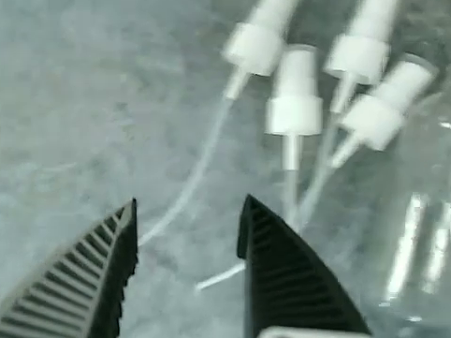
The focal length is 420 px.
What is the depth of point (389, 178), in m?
0.208
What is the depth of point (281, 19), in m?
0.206
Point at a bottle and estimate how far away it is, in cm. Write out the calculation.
Pixel: (420, 250)
Edge pixels: (419, 103), (419, 320)
Size in the image = 320 - 103 = 217 px
True size: about 10.7 cm
Distance from the camera = focal length * true size / size in the image = 420 * 10.7 / 217 = 20.7 cm
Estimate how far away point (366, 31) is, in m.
0.197
